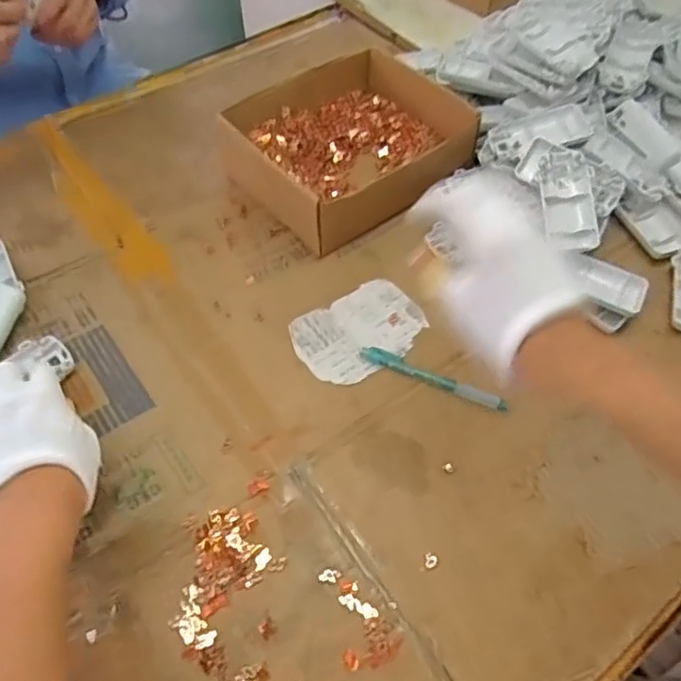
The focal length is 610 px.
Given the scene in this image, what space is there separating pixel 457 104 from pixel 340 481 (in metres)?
0.395

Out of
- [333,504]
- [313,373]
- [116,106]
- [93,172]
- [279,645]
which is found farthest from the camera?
[116,106]

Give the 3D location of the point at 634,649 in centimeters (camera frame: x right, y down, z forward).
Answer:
(19.4, 20.4, 40.4)

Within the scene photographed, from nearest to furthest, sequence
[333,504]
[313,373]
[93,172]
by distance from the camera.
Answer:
[333,504] < [313,373] < [93,172]

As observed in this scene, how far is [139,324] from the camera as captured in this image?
0.540 meters

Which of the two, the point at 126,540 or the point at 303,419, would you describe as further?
the point at 303,419

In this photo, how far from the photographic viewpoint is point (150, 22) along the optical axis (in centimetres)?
247.1

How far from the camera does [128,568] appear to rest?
0.422 m

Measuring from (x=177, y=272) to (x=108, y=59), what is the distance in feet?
1.861

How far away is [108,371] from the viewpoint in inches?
20.12

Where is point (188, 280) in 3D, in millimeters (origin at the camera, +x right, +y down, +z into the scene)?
(-141, -56, 569)

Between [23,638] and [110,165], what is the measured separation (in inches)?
19.67

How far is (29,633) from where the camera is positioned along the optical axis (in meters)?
0.302

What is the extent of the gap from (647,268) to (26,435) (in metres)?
0.541

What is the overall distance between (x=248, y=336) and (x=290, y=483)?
142mm

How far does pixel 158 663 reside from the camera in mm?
392

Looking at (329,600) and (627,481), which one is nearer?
(329,600)

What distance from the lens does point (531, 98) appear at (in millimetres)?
629

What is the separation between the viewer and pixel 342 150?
659mm

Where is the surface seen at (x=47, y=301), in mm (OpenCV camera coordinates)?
(-263, -35, 549)

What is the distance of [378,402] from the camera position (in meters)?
0.501

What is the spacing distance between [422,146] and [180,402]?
363 mm
